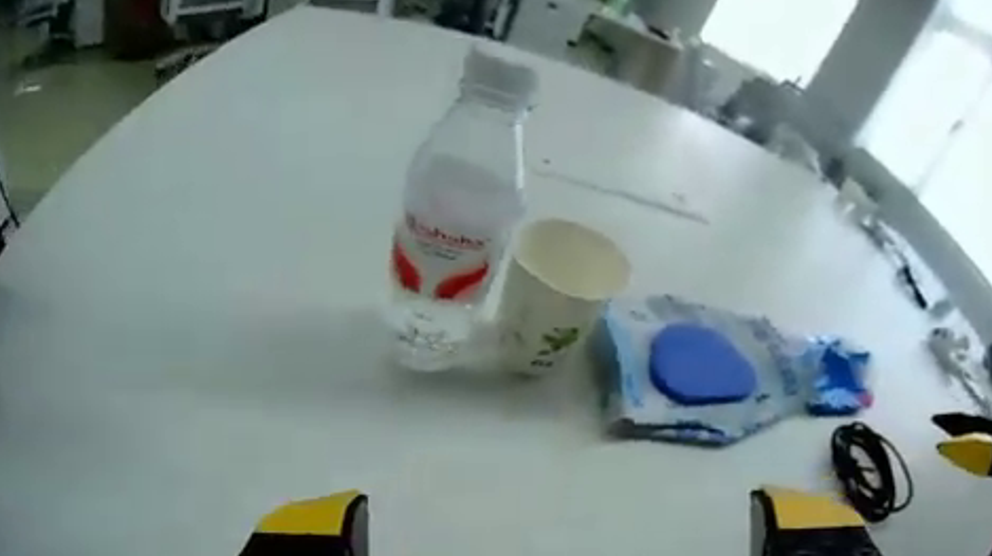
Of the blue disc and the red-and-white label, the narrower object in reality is the red-and-white label.
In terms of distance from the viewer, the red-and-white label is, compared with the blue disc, closer.
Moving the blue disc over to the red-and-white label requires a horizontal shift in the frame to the left.
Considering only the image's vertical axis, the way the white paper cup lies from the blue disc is up.
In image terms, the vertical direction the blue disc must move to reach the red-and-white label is up.
